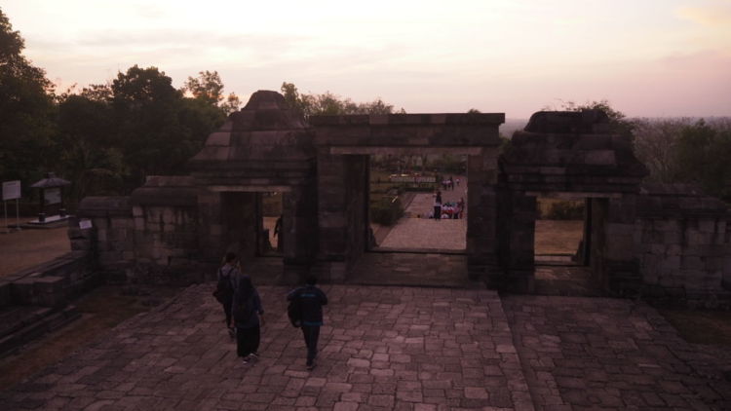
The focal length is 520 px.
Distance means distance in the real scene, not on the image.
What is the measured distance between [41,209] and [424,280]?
20.5m

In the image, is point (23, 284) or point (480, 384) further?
point (23, 284)

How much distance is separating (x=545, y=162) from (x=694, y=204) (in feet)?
12.5

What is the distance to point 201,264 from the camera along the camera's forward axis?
13.4 metres

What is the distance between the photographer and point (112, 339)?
958 cm

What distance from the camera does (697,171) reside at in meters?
34.8

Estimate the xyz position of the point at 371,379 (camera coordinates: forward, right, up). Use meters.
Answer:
(7.65, 0.09, -2.57)

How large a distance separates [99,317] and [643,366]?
11.5 m

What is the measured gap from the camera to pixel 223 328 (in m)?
9.86

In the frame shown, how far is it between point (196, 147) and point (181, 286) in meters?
21.3

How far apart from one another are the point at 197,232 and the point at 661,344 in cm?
1112

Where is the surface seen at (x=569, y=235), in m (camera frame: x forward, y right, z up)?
(23.19, 9.14, -1.33)

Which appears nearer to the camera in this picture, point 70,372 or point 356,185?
point 70,372

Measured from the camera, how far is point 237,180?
12852mm

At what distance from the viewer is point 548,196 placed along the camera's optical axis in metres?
12.1

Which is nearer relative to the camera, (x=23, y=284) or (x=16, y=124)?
(x=23, y=284)

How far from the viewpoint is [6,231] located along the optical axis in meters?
22.5

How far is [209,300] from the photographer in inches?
454

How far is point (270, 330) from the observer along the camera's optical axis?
9.60 meters

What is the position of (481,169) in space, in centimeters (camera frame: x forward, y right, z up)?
(1191, 268, 82)

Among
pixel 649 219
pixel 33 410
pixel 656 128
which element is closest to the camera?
pixel 33 410

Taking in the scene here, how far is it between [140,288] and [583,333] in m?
11.0

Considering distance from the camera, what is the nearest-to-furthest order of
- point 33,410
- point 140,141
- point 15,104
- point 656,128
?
point 33,410, point 15,104, point 140,141, point 656,128
